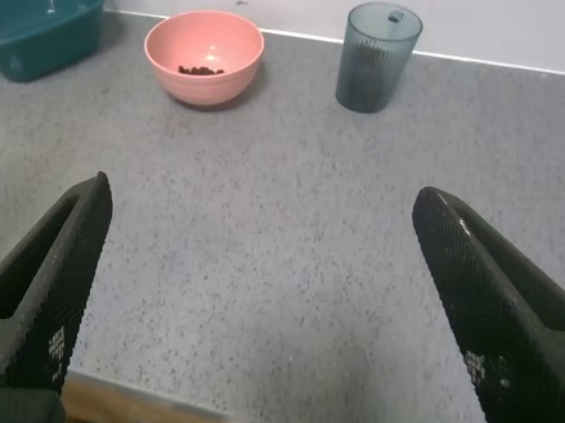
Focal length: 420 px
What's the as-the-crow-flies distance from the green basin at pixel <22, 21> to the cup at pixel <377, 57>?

They're about 54.5 cm apart.

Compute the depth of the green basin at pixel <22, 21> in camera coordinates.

61.1 cm.

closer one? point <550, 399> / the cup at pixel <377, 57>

Point <550, 399>.

